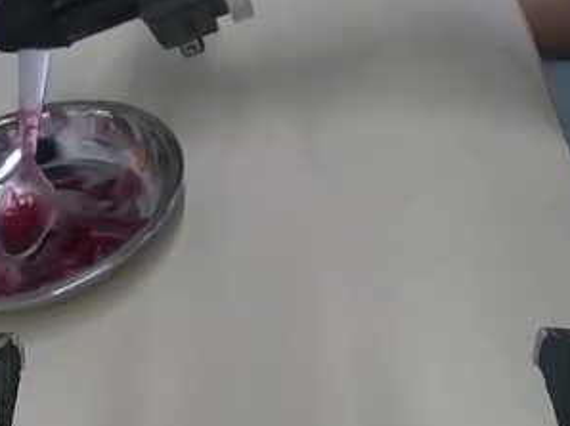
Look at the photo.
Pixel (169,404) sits 25.9 cm from the camera.
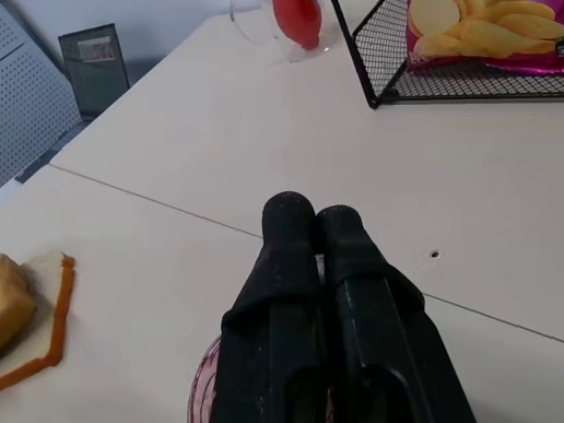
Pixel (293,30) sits 45.6 cm from the camera.
